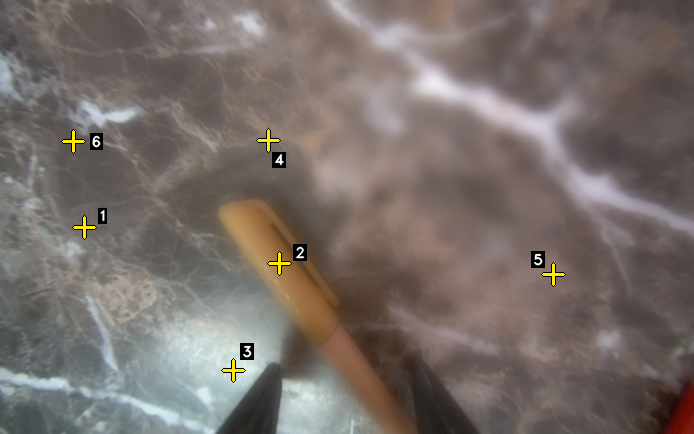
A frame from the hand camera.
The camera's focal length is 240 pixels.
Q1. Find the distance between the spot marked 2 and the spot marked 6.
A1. ~10.1cm

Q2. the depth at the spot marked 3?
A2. ~10.3cm

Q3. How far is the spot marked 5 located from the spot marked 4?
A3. ~12.1cm

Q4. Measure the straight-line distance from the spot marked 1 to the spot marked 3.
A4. ~8.5cm

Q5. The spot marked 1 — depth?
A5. ~10.3cm

